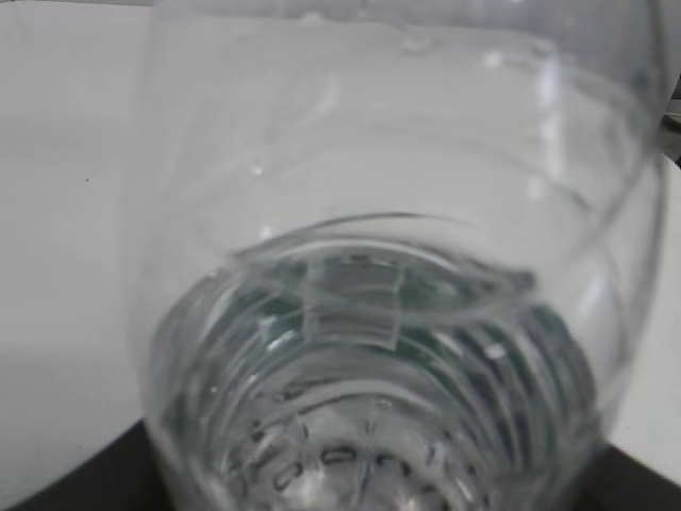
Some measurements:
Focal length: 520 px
the spot at [9, 485] camera distance: 139mm
the spot at [77, 339] observed depth: 181mm
distance camera to the spot at [71, 168]: 271mm
the spot at [644, 435] z distance from camera: 165mm
Distance (the spot at [90, 136], the spot at [77, 339]): 157mm
the spot at [79, 175] to the spot at [644, 435] dist: 265mm
camera range to the spot at [72, 260]: 214mm
